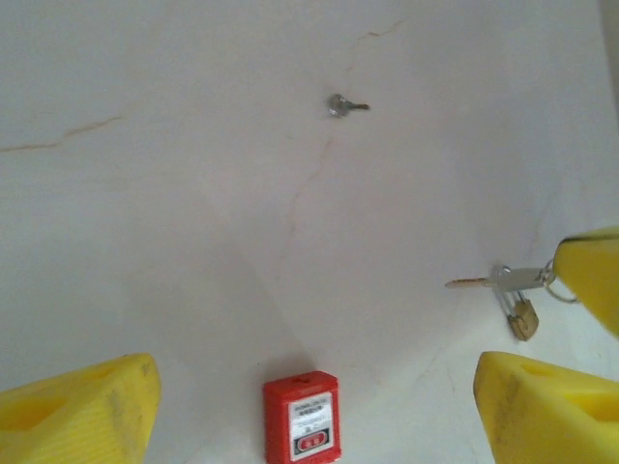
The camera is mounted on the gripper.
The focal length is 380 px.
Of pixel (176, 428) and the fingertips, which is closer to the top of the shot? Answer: The fingertips are nearer the top of the shot than pixel (176, 428).
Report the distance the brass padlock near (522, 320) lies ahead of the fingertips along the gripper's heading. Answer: Still 20.5cm.
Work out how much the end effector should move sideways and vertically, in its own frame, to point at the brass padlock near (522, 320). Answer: The gripper should go 18.9cm right and 14.8cm down.
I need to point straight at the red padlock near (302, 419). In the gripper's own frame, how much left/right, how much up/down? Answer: The gripper should go 0.6cm left and 10.4cm down.
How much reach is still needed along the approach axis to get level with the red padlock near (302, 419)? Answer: The red padlock near (302, 419): 6.8cm.
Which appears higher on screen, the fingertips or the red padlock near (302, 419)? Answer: In the photo, the fingertips appear higher than the red padlock near (302, 419).
